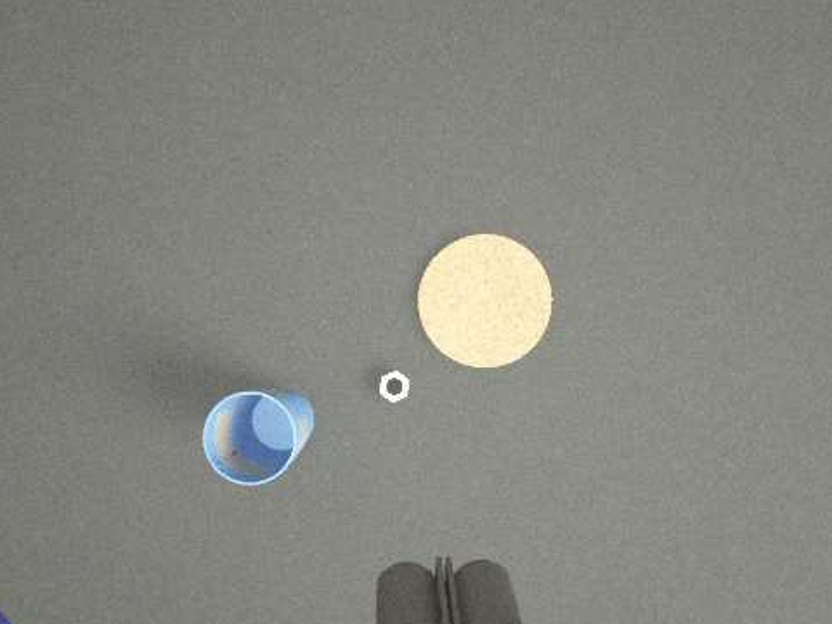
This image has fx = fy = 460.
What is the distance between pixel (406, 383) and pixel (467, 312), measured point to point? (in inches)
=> 2.6 inches.
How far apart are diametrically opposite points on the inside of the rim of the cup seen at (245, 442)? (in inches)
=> 2.0 inches.
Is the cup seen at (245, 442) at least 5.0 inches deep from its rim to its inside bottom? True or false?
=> False.
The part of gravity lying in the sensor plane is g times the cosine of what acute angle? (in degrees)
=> 84°.
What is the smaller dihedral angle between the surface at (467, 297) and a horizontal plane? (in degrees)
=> 0°.
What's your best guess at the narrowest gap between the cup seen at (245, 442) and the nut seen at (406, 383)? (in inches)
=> 2.0 inches.
